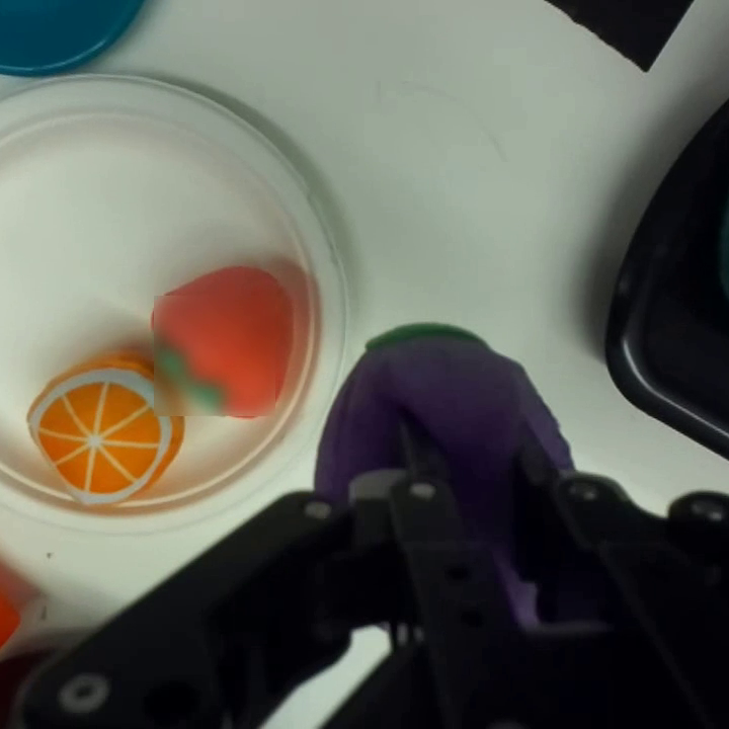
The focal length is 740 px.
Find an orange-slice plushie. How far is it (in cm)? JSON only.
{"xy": [98, 434], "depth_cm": 26.2}
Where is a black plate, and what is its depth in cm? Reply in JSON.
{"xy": [645, 376], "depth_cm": 29.1}
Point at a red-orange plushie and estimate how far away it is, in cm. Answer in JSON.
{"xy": [240, 334], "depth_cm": 26.2}
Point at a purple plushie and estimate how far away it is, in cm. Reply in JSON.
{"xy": [442, 396], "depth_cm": 15.8}
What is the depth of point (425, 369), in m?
0.165
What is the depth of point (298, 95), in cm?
28.4
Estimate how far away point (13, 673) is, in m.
0.321
